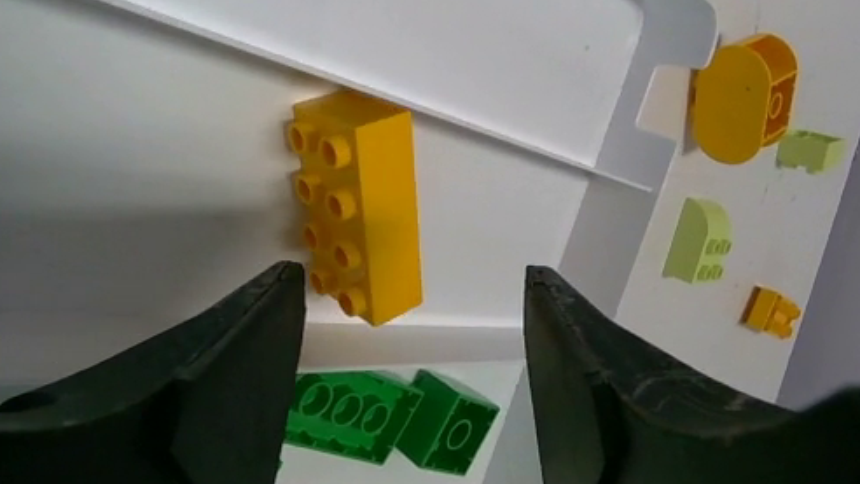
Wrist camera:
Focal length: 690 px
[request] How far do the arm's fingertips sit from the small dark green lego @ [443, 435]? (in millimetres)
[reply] Looks like 138 millimetres.
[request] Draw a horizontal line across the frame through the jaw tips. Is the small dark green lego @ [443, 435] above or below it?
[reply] The small dark green lego @ [443, 435] appears below the jaw tips in the frame.
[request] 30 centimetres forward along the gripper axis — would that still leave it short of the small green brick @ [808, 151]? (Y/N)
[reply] N.
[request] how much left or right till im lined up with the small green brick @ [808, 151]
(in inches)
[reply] About 10.1 inches right.
